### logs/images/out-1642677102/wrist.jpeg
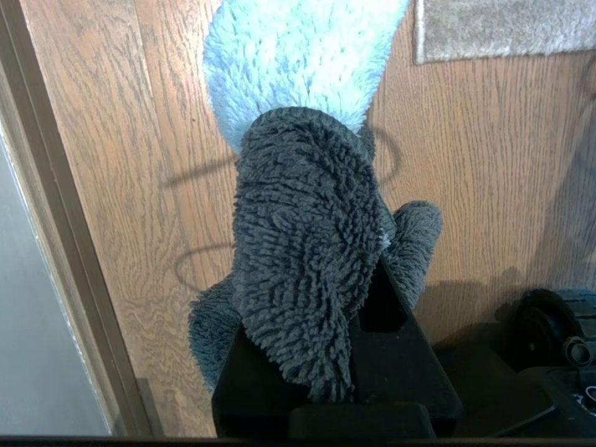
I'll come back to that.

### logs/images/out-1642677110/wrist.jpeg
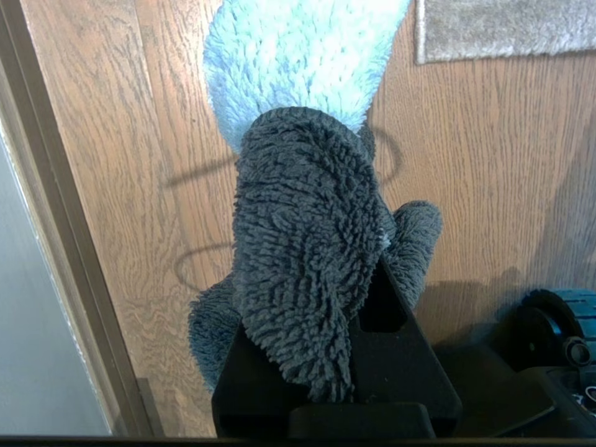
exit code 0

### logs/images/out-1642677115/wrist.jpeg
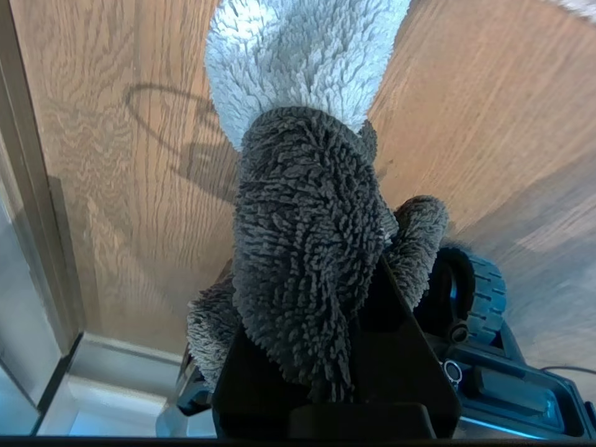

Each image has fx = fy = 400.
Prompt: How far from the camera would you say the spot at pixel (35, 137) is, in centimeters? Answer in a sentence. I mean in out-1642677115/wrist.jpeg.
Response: Relative to the camera, the spot at pixel (35, 137) sits at a depth of 48.7 cm.

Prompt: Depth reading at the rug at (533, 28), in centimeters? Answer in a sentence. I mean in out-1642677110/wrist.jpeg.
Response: The depth of the rug at (533, 28) is 41.3 cm.

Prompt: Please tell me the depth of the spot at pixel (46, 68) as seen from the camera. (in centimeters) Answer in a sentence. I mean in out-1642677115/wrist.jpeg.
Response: The estimated depth of the spot at pixel (46, 68) from the camera is 42.1 cm.

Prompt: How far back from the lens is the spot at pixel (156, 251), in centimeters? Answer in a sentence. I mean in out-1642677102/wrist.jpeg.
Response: The distance between the lens and the spot at pixel (156, 251) is 51.8 cm.

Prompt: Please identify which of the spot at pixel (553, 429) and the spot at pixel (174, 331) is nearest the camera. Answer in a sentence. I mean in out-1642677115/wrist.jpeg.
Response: Between the spot at pixel (553, 429) and the spot at pixel (174, 331), the one that comes first in depth is the spot at pixel (553, 429).

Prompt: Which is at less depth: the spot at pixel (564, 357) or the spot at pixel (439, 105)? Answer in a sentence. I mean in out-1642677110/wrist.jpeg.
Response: For the spot at pixel (564, 357) versus the spot at pixel (439, 105), closer to the camera is the spot at pixel (564, 357).

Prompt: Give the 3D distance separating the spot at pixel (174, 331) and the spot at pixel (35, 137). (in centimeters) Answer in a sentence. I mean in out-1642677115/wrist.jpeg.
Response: The estimated distance from the spot at pixel (35, 137) to the spot at pixel (174, 331) is 54.6 cm.

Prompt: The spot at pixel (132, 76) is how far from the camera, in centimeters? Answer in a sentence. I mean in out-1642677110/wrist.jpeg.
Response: The spot at pixel (132, 76) sits 43.1 cm from the camera.

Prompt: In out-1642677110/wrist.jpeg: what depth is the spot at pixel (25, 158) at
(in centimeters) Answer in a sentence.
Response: The depth of the spot at pixel (25, 158) is 39.8 cm.

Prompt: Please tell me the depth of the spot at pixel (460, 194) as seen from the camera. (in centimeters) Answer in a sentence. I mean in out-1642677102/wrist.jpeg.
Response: The spot at pixel (460, 194) lies at roughly 49.9 cm from the camera.

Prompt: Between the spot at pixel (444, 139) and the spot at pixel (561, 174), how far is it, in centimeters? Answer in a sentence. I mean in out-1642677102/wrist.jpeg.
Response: As the crow flies, the spot at pixel (561, 174) to the spot at pixel (444, 139) is 15.0 cm.

